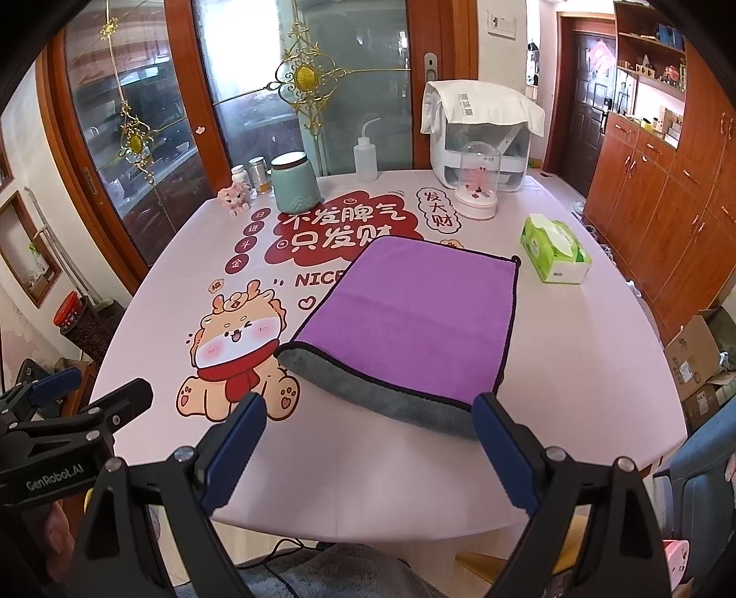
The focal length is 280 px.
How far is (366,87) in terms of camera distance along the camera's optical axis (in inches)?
24.08

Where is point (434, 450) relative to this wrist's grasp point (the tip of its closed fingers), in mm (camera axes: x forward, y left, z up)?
(167, -76, -119)

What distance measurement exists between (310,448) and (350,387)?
93mm

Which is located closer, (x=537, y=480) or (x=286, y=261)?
(x=537, y=480)

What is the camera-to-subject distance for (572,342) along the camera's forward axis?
1.193 ft

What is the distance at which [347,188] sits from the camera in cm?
72.4

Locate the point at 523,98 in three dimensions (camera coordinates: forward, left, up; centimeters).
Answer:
(46.0, -38.7, 54.5)

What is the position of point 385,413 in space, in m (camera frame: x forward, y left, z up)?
(0.328, -0.020, -0.117)

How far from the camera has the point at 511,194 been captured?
66.7 centimetres

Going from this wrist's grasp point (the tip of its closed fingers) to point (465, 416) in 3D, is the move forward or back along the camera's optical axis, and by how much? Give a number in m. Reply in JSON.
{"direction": "forward", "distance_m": 0.167}

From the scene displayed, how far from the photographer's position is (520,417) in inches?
12.06

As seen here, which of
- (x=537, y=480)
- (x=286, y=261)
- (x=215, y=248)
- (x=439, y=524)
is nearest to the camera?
(x=537, y=480)

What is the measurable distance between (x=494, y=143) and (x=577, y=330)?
0.499m

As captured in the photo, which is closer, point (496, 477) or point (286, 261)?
point (496, 477)

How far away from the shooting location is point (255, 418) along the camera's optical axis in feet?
0.337

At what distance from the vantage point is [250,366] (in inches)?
15.32

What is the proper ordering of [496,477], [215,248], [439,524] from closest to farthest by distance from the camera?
[439,524] → [496,477] → [215,248]

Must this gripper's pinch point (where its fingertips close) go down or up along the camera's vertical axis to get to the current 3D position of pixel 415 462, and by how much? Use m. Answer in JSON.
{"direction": "down", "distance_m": 0.130}

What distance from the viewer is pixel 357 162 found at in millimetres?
708

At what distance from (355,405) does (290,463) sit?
111mm

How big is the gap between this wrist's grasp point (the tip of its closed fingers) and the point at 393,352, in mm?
255

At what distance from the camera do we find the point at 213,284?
51.7 cm

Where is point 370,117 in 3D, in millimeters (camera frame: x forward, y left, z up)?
(693, -7, 597)

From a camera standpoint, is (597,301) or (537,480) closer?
(537,480)

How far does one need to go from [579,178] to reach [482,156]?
114.56 inches

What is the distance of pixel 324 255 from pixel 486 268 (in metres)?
0.307

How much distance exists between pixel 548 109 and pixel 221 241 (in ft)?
11.551
